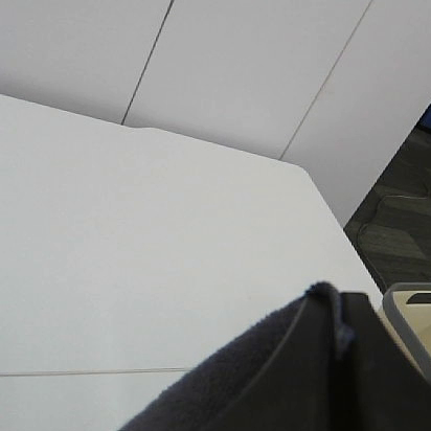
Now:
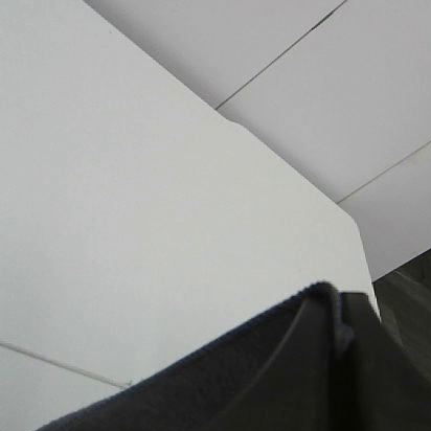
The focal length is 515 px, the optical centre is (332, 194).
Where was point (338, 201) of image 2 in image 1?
[280, 155]
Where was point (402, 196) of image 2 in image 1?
[335, 126]
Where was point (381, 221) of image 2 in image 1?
[329, 156]
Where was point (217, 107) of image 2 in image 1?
[121, 121]
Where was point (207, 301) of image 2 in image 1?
[158, 284]
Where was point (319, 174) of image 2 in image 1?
[249, 139]
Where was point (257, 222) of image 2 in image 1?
[194, 203]
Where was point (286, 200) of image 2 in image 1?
[220, 174]
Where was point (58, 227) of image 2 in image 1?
out of view
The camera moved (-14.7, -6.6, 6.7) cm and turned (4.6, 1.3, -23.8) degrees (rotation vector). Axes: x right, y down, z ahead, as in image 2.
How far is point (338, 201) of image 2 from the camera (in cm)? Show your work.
Match in image 1: (280, 155)
Lens distortion: small
Without the rotation = (280, 155) rotated by (-4.6, -1.3, 23.8) degrees = (280, 175)
Shift in x = 280 - 338 = -58 px
Pixels from centre = 280 - 332 = -52 px
Depth = (focal length × move right - pixels from centre × move ahead) / shift = (515 × (-14.7) - (-52) × 6.7) / (-58) = (-7570.5 - (-348.4)) / (-58) = -7222.1 / (-58) = 124.5 cm
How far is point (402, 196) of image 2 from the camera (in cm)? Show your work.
Match in image 1: (335, 126)
Lens distortion: small
Without the rotation = (335, 126) rotated by (-4.6, -1.3, 23.8) degrees = (342, 171)
Shift in x = 342 - 402 = -60 px
Pixels from centre = 342 - 332 = 10 px
Depth = (focal length × move right - pixels from centre × move ahead) / shift = (515 × (-14.7) - 10 × 6.7) / (-60) = (-7570.5 - 67) / (-60) = -7637.5 / (-60) = 127.3 cm
